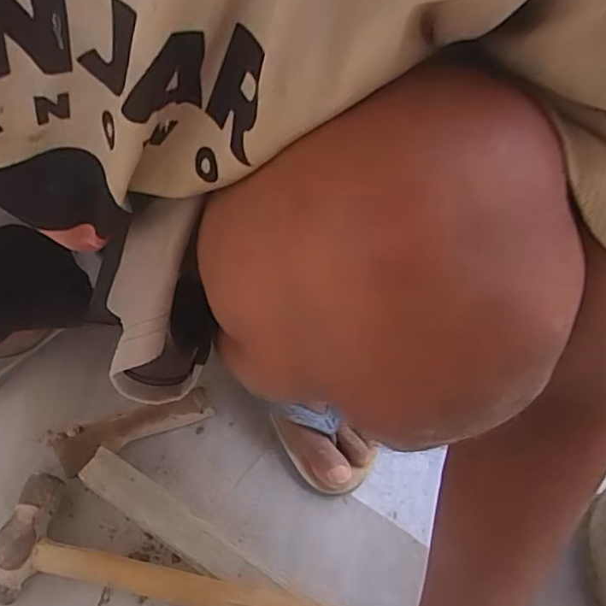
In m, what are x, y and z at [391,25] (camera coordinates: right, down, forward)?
(0.021, -0.074, 0.187)

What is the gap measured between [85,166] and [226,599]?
0.34 m

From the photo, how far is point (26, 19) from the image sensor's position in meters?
0.20

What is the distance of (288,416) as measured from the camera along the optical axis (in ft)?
1.82

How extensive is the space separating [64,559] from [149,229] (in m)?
0.32

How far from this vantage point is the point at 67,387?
0.57 meters

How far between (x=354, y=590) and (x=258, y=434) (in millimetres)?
175

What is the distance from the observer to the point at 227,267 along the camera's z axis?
0.771 feet

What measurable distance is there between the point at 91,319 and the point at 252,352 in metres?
0.21

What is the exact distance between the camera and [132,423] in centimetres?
55.5

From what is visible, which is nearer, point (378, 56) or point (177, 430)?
point (378, 56)

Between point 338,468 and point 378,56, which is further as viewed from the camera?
point 338,468

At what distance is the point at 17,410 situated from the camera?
0.55 metres

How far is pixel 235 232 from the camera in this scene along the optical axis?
230mm

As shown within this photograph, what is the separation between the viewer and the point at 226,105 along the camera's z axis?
8.95 inches

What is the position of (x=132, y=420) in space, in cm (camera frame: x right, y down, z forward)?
(-17.4, 12.1, 55.6)

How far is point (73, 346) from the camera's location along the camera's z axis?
1.961ft

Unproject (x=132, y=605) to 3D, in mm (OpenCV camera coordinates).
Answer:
(-150, 270, 456)

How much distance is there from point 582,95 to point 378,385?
0.331 ft
